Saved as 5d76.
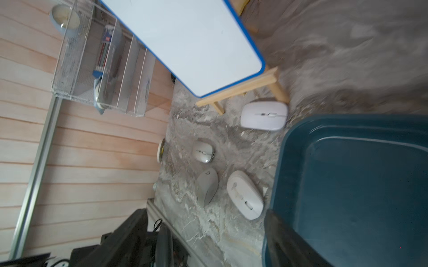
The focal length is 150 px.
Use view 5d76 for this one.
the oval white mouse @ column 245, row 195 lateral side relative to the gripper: right
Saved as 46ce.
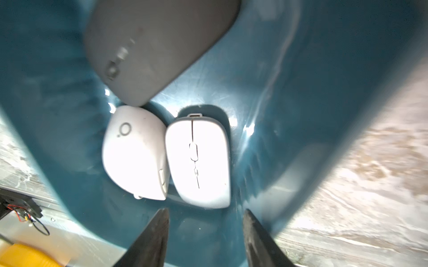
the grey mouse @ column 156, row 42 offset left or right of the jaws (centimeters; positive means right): -2.9
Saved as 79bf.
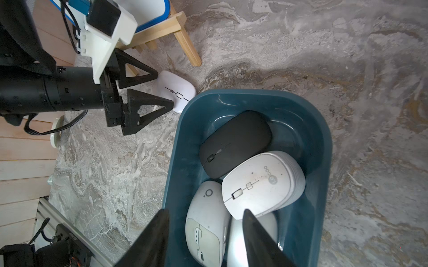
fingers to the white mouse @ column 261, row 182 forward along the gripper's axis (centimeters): 6.8
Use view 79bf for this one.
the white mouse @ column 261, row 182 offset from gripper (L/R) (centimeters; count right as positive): +6.4
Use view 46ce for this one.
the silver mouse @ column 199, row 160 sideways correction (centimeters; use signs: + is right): -0.6
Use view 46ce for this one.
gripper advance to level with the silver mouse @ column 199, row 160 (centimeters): 4.1
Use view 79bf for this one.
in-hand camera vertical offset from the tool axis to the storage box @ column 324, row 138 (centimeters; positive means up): +2.5
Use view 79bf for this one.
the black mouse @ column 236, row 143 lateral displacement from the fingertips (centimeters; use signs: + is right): +4.2
